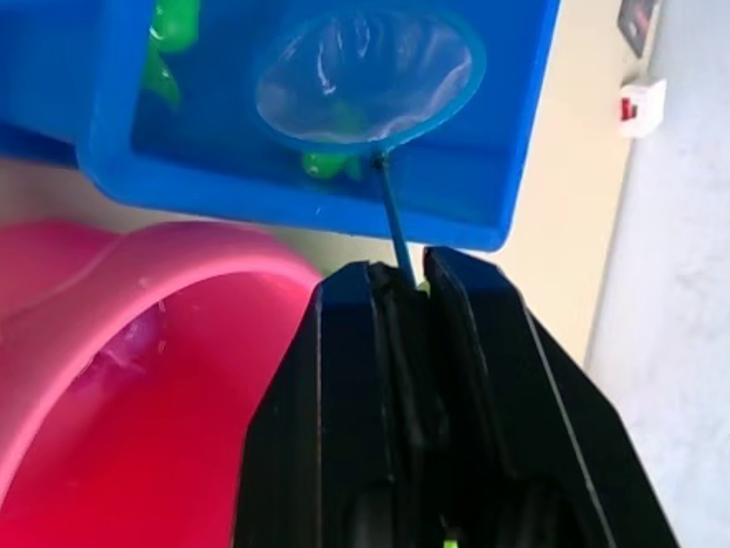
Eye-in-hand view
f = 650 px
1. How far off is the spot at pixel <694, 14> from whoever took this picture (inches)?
~23.7 in
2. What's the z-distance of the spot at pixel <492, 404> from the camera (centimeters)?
~6.2 cm
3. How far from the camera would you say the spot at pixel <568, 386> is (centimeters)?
~6.5 cm
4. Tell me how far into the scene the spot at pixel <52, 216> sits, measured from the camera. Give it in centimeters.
~16.7 cm
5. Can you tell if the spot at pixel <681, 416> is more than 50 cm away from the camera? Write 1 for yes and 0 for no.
1
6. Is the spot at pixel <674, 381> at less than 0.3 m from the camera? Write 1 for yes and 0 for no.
0
